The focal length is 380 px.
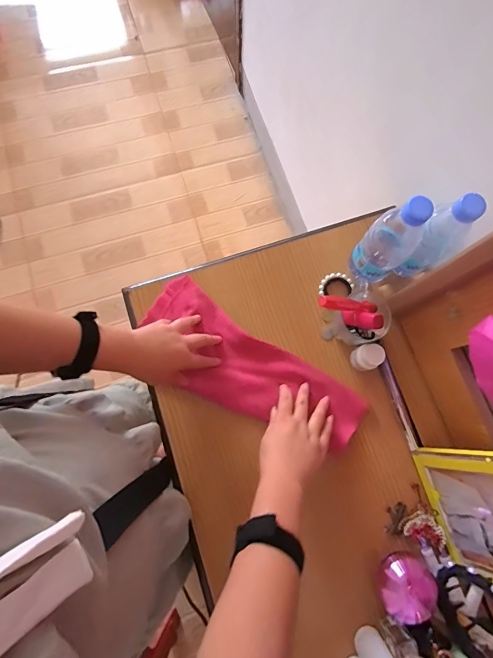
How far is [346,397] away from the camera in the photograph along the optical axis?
0.57 meters

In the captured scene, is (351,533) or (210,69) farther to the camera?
(210,69)

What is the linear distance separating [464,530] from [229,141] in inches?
55.54

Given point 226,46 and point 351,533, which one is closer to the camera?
point 351,533

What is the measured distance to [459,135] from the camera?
0.55 metres

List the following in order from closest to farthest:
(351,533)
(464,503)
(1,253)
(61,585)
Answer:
1. (61,585)
2. (464,503)
3. (351,533)
4. (1,253)

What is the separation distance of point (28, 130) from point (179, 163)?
1.922 ft

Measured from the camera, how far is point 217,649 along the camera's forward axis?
1.077 ft

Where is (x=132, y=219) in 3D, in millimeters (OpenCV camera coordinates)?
(-411, -405, 1384)

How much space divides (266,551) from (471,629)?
36.6 centimetres

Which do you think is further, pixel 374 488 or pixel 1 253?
pixel 1 253

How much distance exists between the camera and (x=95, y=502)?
0.36m

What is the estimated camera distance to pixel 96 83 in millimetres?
1486

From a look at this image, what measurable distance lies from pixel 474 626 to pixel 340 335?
1.386ft

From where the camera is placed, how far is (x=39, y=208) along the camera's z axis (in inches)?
55.42

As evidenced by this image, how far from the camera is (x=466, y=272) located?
1.220 feet

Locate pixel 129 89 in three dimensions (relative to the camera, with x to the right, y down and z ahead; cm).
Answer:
(-47.1, -97.1, 147.2)

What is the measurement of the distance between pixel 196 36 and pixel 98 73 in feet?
1.45

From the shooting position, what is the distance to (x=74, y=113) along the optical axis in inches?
57.20

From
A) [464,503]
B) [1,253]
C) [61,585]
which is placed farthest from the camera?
[1,253]

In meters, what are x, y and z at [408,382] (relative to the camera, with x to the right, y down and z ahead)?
(0.256, 0.081, 0.589)

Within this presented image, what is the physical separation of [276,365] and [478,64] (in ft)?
1.73

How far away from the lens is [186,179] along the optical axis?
1.42 metres
